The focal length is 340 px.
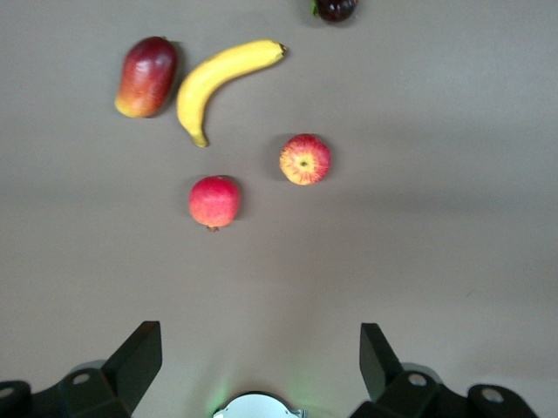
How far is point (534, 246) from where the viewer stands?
577 millimetres

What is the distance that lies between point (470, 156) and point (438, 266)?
7.78 inches

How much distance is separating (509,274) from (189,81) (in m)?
0.624

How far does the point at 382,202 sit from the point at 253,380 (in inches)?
17.76

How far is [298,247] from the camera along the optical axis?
0.593 m

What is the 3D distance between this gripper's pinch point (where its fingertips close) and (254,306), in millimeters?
488

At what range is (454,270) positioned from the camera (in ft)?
1.959

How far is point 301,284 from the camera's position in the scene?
61.7 centimetres

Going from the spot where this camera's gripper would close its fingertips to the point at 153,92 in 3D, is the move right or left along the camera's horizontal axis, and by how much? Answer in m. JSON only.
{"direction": "left", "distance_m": 0.170}

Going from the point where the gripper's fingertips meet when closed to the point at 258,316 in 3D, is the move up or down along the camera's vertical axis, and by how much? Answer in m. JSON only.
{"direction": "down", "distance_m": 0.136}

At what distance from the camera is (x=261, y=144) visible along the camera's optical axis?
53.5 centimetres

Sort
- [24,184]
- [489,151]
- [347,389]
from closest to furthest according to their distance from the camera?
[489,151], [24,184], [347,389]

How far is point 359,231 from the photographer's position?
0.578 metres

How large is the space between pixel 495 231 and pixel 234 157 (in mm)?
457

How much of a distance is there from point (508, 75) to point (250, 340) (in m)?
0.625

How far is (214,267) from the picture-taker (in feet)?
2.008

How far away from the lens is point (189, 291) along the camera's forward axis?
630mm

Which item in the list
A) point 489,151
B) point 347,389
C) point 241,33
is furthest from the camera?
point 347,389

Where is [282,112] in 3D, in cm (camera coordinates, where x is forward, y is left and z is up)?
(51.8, 0.0, 15.4)

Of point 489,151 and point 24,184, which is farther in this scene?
point 24,184

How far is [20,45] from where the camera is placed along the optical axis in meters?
0.496

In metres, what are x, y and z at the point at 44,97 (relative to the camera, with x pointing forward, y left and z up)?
(0.520, 0.368, 0.179)

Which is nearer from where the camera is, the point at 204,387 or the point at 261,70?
the point at 261,70

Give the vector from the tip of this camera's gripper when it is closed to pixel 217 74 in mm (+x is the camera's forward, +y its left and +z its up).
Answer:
(304, 79, 255)

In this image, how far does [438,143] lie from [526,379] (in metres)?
0.530

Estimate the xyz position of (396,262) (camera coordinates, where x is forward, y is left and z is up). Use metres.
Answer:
(0.596, -0.202, -0.088)
